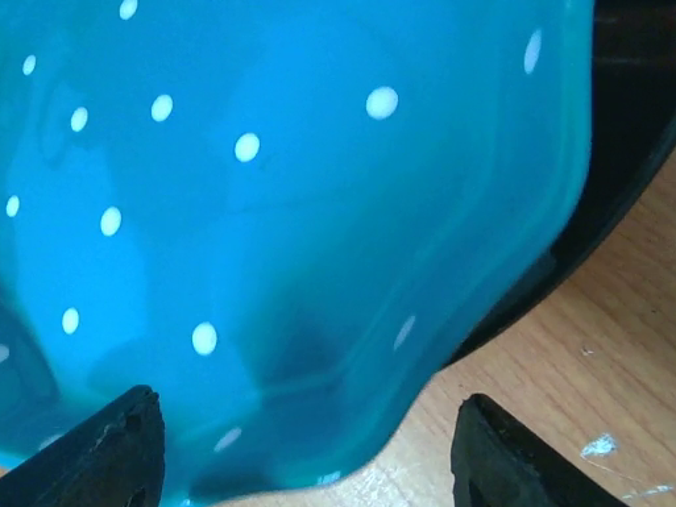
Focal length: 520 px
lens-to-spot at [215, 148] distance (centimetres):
14
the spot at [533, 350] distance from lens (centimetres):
13
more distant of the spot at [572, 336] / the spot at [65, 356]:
spot at [65, 356]
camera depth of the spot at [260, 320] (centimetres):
13
